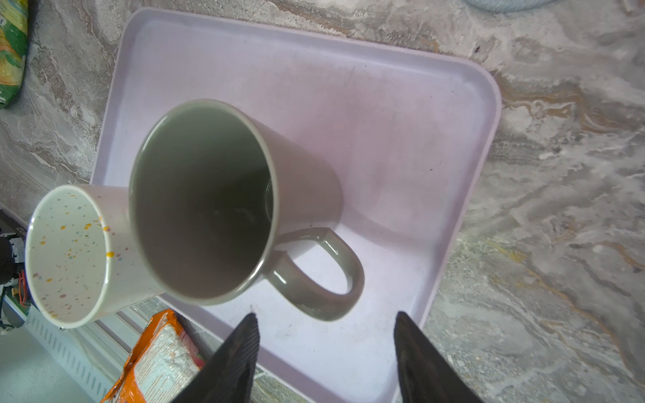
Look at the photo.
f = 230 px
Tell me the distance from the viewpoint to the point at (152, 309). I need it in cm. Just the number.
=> 26.1
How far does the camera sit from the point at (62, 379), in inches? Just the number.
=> 11.8
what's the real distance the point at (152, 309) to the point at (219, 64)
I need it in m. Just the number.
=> 0.265
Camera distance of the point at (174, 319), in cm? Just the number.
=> 24.0
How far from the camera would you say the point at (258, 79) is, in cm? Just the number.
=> 21.7
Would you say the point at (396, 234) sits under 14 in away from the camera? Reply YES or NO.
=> YES
